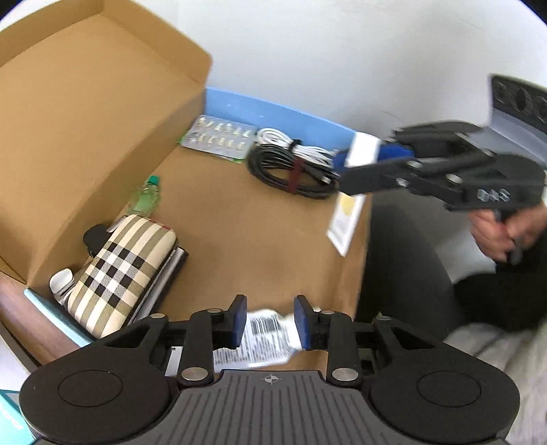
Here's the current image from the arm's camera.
**Question:** For the log: distance between the white printed packet at (260, 339) and the open cardboard box at (239, 223)?
**Answer:** About 4.7 inches

**Question:** Need depth of the spot at pixel (312, 159) from the camera.
**Answer:** About 12.1 inches

**Question:** Of the two, the plaid case at (123, 274) and the open cardboard box at (239, 223), which is closest to the camera?
**Answer:** The plaid case

**Question:** how far away is the small green bottle at (145, 197) from the camera in this shot
**Answer:** About 9.8 inches

